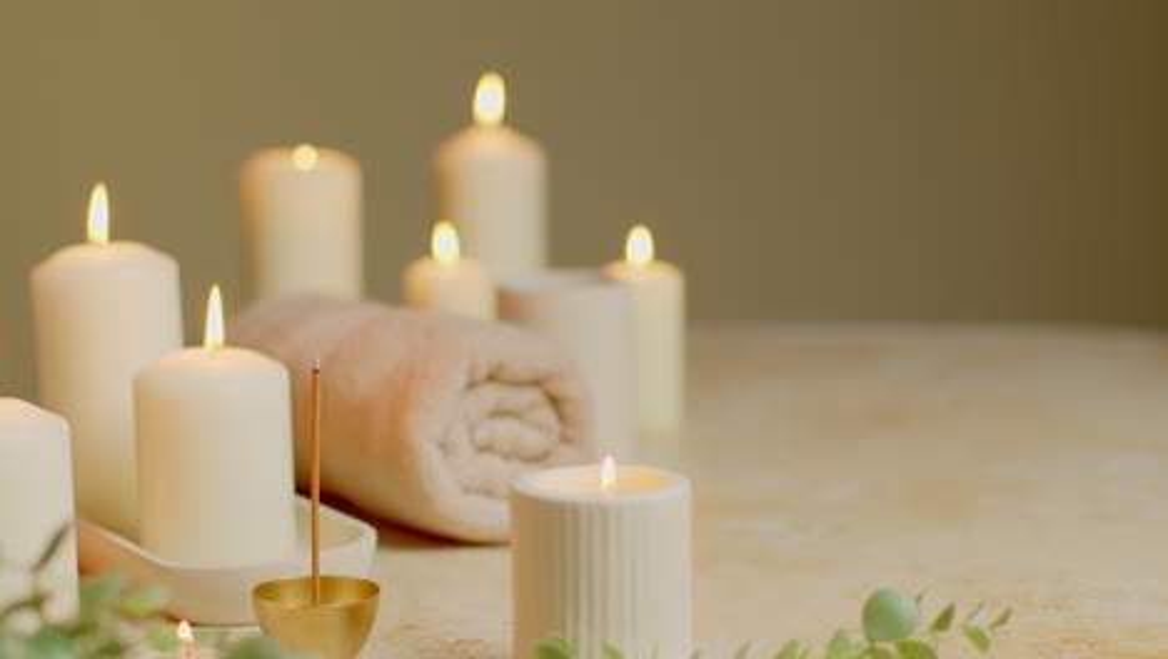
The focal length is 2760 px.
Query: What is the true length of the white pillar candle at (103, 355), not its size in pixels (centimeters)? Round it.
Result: Roughly 16 cm.
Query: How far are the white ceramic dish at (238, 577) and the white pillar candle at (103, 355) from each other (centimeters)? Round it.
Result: Roughly 15 cm.
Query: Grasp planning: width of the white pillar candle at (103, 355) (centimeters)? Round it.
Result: Roughly 7 cm.
